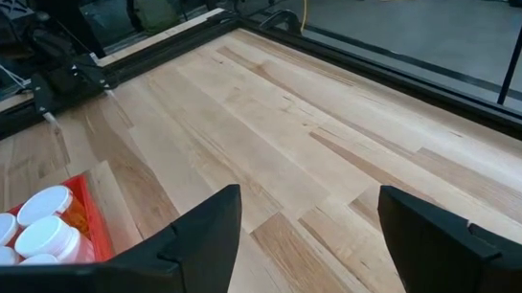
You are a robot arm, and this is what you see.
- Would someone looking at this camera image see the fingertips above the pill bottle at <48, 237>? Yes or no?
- Yes.
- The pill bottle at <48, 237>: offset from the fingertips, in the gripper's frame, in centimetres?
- 20.5 centimetres left / 10.5 centimetres down / 11.1 centimetres forward.
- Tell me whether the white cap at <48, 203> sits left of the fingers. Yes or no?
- Yes.
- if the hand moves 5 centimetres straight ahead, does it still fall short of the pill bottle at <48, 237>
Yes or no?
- Yes.
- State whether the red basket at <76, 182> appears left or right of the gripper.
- Left.
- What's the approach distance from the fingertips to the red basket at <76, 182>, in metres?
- 0.192 metres.
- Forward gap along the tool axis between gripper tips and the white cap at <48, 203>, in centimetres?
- 15.1 centimetres.
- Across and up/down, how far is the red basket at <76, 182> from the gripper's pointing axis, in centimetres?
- 23.2 centimetres left / 9.7 centimetres down.
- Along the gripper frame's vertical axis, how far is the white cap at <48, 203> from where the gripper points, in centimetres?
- 9.8 centimetres down.
